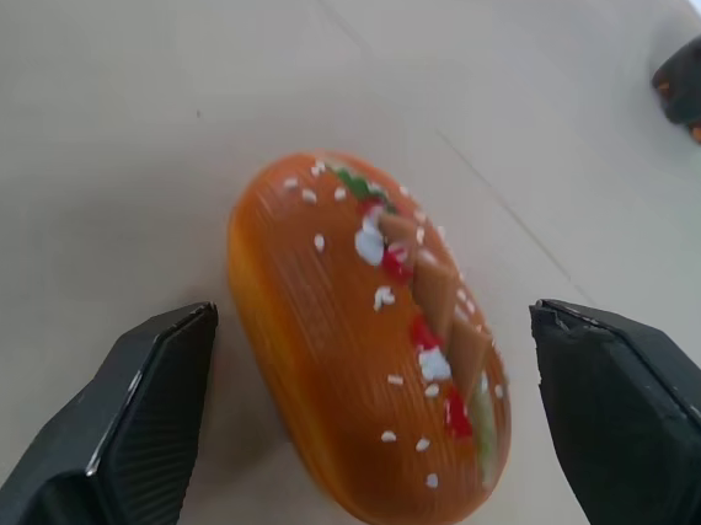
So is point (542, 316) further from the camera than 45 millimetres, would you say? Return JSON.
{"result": true}
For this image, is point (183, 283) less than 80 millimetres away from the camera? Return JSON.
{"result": false}
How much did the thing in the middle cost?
The photo can't tell me that.
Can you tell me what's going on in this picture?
An orange-brown, sandwich-like bun with white specks and a painted-looking filling lies on a pale surface between two black gripper fingers, with part of a dark object at the top right.
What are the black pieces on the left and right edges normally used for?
They are used to grasp and hold objects.
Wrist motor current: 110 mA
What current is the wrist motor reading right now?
110 mA
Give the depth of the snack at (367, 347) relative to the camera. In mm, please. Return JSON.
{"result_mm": 82}
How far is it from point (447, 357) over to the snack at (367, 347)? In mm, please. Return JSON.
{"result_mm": 14}
